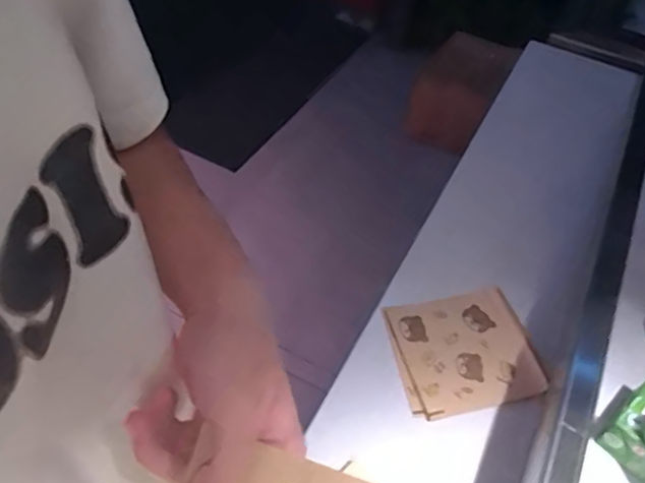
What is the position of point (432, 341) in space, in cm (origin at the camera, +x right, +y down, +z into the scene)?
(12.8, 11.6, 65.9)

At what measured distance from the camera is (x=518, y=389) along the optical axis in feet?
2.05

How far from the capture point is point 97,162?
0.843 ft

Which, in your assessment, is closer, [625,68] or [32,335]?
[32,335]

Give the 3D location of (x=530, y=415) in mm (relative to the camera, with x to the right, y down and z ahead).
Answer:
(231, 193, 630)

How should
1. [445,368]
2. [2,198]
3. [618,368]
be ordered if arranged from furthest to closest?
1. [445,368]
2. [618,368]
3. [2,198]

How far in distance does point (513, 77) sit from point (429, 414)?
0.92m

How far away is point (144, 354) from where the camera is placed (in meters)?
0.30

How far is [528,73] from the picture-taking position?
1.24 m

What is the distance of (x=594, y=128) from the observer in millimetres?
1139

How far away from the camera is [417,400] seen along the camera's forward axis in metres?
0.61

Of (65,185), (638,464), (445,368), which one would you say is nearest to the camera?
(65,185)

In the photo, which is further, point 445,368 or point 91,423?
point 445,368

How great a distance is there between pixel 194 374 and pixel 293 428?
0.06 meters

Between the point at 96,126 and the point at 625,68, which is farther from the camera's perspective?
the point at 625,68

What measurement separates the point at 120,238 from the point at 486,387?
0.47 meters

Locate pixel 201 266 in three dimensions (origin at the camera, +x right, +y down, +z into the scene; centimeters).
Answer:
(-6.6, 1.4, 31.3)

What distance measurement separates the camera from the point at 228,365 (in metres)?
0.27

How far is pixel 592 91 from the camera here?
1142mm

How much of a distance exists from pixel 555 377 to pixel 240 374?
489 millimetres

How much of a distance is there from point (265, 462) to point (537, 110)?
1161 millimetres

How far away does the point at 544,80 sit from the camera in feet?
3.98
